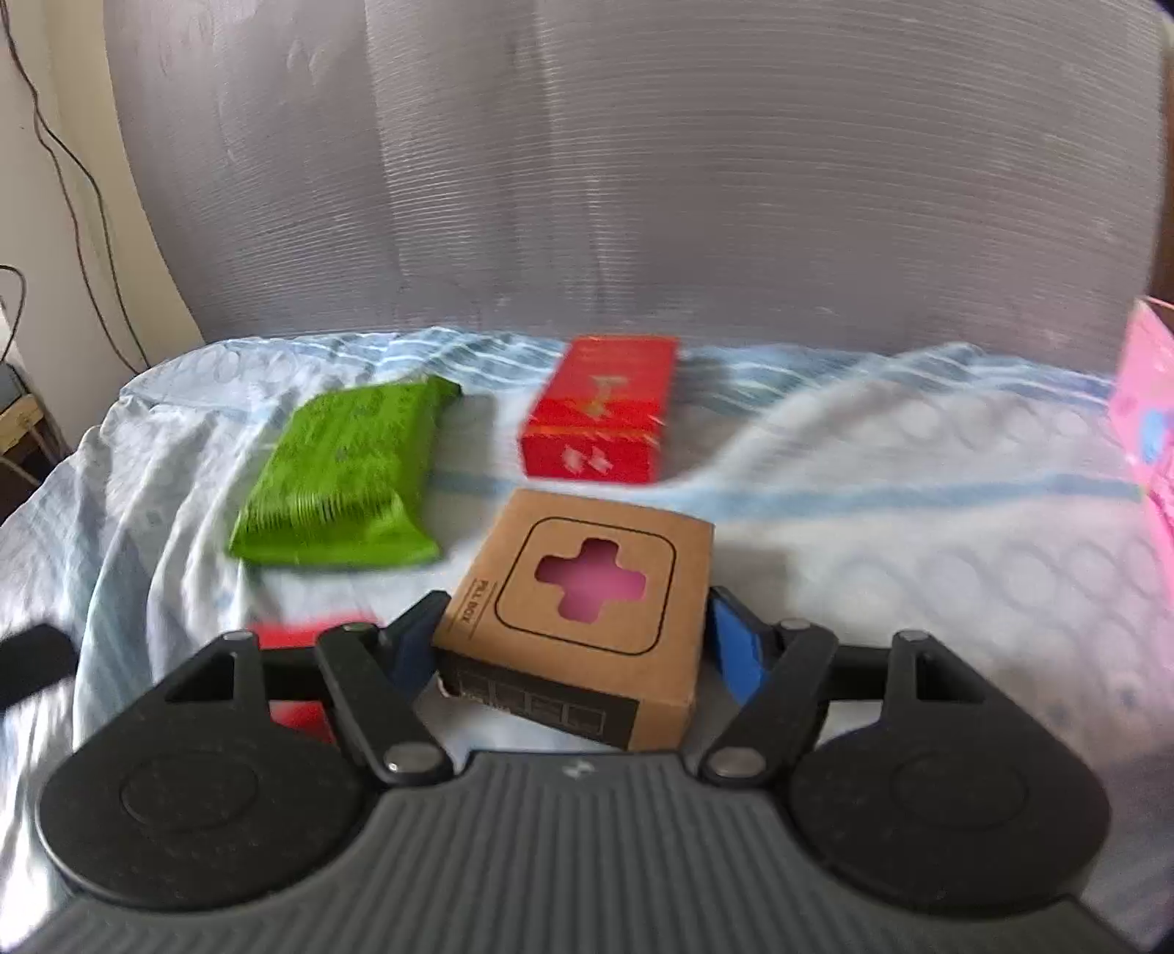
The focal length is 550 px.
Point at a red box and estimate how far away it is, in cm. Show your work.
Position in the image: (599, 408)
Opposite edges: (535, 404), (666, 412)
Size in pixels = sqrt((666 - 535)**2 + (412 - 404)**2) = 131 px
Physical size ~ 5.1 cm
Depth = focal length * physical size / size in pixels = 550 * 5.1 / 131 = 21.4 cm
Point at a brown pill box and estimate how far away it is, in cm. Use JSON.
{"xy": [588, 624], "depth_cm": 11.0}
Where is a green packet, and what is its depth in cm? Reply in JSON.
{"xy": [345, 478], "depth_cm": 18.6}
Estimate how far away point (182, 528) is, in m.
0.203
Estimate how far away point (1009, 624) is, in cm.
11.9
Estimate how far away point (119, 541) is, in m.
0.184
